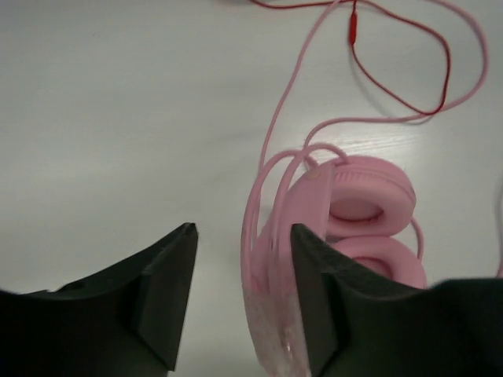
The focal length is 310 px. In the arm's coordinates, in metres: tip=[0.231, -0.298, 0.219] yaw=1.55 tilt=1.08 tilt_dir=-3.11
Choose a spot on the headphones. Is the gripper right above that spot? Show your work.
Headphones: at (355, 200)
Spot straight below the gripper: (266, 240)
Error right in the picture ≈ 0.084 m
Error up in the picture ≈ 0.032 m
Picture right, in the arm's axes = (cos(yaw), sin(yaw)) = (cos(1.55), sin(1.55)) = (0.021, 1.000)
Picture up, in the arm's axes = (-sin(yaw), cos(yaw)) = (-1.000, 0.021)
Move = error right × picture right + error up × picture up = 0.084 × (0.021, 1.000) + 0.032 × (-1.000, 0.021) = (-0.030, 0.085) m
Target = tip + move = (0.231, -0.298) + (-0.030, 0.085) = (0.201, -0.213) m
Length of the move = √((-0.030)² + 0.085²) = 0.090 m
Lined up (within 0.02 m)? 0.090 ≥ 0.02, so no
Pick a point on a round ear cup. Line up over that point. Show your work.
Round ear cup: at (383, 254)
Spot straight below the gripper: (266, 240)
Error right in the picture ≈ 0.115 m
Error up in the picture ≈ -0.017 m
Picture right, in the arm's axes = (cos(yaw), sin(yaw)) = (cos(1.55), sin(1.55)) = (0.021, 1.000)
Picture up, in the arm's axes = (-sin(yaw), cos(yaw)) = (-1.000, 0.021)
Move = error right × picture right + error up × picture up = 0.115 × (0.021, 1.000) + (-0.017) × (-1.000, 0.021) = (0.019, 0.115) m
Target = tip + move = (0.231, -0.298) + (0.019, 0.115) = (0.250, -0.183) m
Length of the move = √(0.019² + 0.115²) = 0.117 m
Lined up already (within 0.02 m)? 0.117 ≥ 0.02, so no
